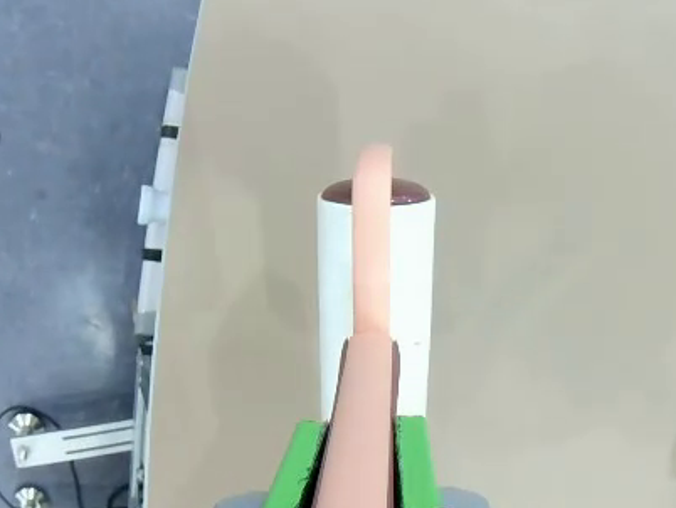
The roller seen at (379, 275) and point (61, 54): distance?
~979 mm.
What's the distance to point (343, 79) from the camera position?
~316 mm.
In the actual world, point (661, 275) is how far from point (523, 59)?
~216 mm.
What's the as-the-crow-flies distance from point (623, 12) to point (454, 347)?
~273 mm.
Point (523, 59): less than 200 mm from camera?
No.
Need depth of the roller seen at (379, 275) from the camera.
~181 mm.
